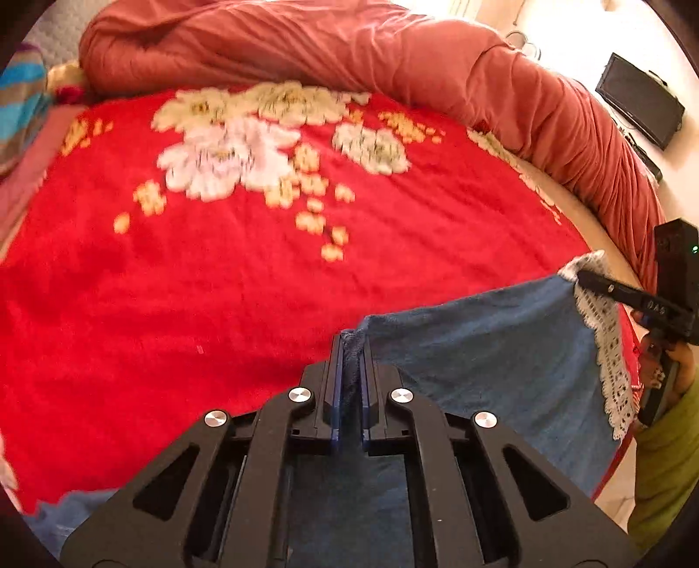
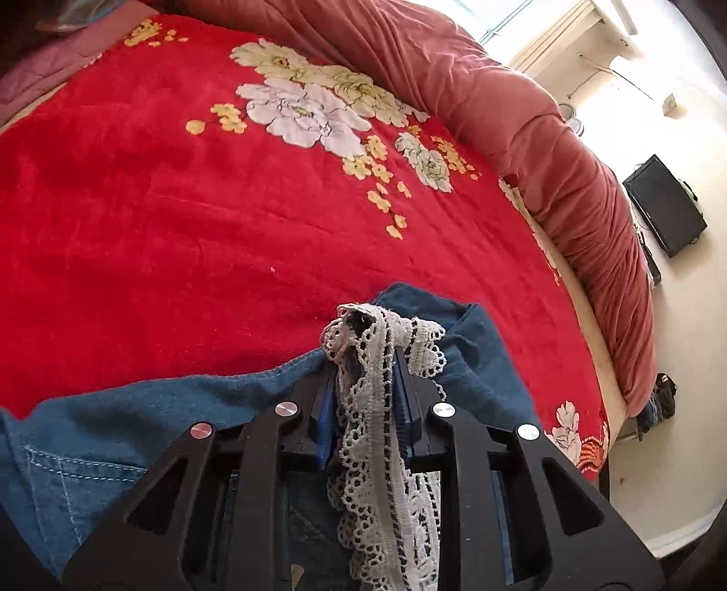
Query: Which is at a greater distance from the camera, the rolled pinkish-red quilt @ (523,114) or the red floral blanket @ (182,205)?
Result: The rolled pinkish-red quilt
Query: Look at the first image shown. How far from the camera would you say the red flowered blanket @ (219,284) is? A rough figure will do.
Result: ~16 cm
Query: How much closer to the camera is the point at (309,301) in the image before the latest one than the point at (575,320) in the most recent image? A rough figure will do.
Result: 25 cm
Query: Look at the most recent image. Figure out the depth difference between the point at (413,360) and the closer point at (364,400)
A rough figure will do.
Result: ~3 cm
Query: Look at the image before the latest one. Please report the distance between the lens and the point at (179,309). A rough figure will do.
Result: ~14 cm
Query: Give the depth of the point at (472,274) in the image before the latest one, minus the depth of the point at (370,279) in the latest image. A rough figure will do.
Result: 5 cm
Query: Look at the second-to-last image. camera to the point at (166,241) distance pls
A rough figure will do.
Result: ~17 cm
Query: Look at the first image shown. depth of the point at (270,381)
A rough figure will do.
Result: ~14 cm
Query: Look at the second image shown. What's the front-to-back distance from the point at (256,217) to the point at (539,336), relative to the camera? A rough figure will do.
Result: ~14 cm
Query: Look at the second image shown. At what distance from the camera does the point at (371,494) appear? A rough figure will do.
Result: ~8 cm
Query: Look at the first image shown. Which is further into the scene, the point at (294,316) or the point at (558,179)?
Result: The point at (558,179)
